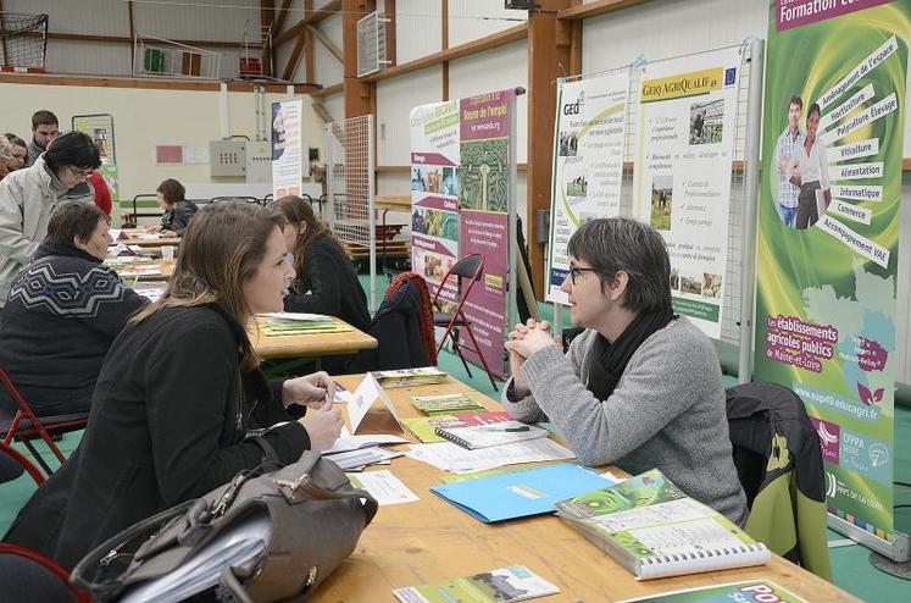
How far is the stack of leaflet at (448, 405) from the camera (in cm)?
239.1
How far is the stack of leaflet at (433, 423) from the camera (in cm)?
222.5
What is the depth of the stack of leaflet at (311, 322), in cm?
363.2
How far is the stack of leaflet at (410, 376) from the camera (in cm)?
270.3
